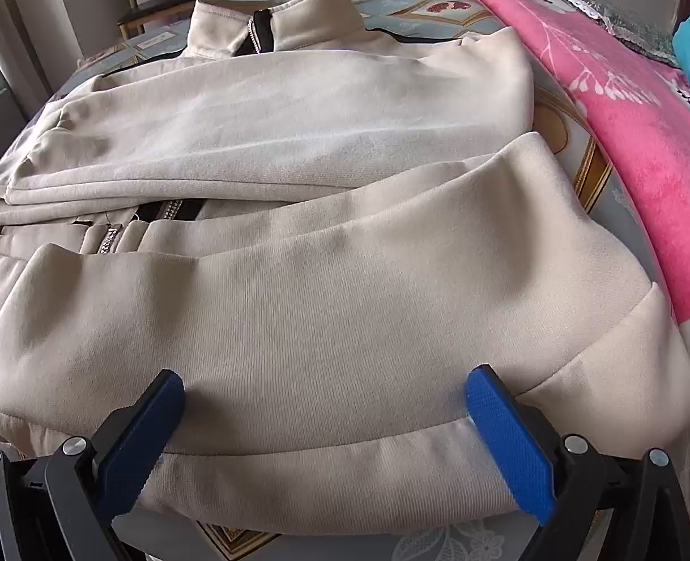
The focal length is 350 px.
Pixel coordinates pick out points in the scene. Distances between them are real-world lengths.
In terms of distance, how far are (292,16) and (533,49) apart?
0.912 ft

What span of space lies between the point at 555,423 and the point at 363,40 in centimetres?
33.9

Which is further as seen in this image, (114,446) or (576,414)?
(576,414)

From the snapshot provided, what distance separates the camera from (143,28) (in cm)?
105.3

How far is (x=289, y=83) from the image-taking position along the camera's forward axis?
21.8cm

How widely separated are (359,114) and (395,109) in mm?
22

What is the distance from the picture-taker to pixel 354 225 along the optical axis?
0.140 meters

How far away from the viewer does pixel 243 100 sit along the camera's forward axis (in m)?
0.213

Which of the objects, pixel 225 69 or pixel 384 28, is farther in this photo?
pixel 384 28

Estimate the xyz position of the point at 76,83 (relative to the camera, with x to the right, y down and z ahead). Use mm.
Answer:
(-384, -289, 330)

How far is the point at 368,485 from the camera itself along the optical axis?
0.095m

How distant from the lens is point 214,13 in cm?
25.3

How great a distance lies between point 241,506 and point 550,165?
0.588ft

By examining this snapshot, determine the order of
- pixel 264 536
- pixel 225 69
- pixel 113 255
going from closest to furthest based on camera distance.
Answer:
1. pixel 264 536
2. pixel 113 255
3. pixel 225 69

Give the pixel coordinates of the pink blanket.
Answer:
[667, 174]

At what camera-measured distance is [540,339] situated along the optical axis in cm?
11.2

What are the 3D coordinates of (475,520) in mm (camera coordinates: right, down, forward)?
(46, 82, 93)

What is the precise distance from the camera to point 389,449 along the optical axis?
0.100m
